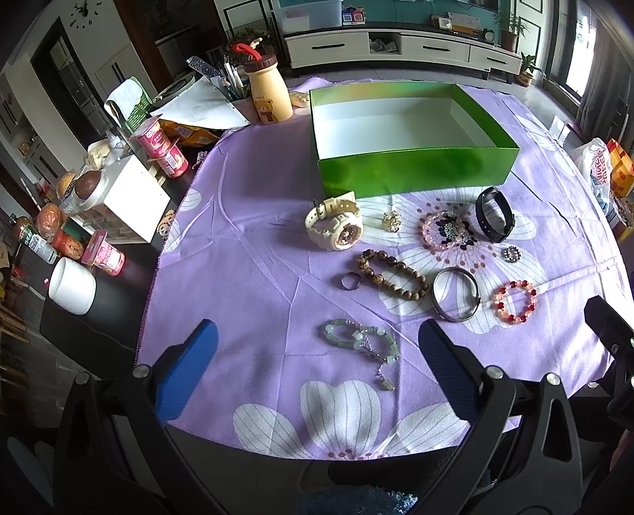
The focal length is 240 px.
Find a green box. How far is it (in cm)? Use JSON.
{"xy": [384, 138], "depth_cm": 35.6}
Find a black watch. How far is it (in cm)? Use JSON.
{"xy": [491, 193], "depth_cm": 25.0}
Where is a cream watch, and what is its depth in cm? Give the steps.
Location: (344, 229)
Opposite edges: (308, 233), (361, 216)
Apparent size = √((361 - 308)² + (233 - 216)²) = 56 px
True size ≈ 5.9 cm
Depth = focal length × true size / apparent size = 240 × 5.9 / 56 = 25.3 cm
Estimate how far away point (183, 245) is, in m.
0.314
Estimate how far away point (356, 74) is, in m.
1.452
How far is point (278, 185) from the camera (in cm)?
33.7
